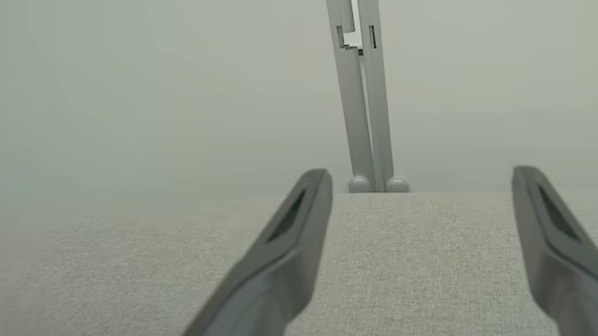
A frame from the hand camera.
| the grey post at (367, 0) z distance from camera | 662 millimetres |
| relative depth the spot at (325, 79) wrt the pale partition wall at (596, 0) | 197 millimetres |
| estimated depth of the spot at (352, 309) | 316 millimetres |
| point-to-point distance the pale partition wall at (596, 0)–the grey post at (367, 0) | 331 millimetres |
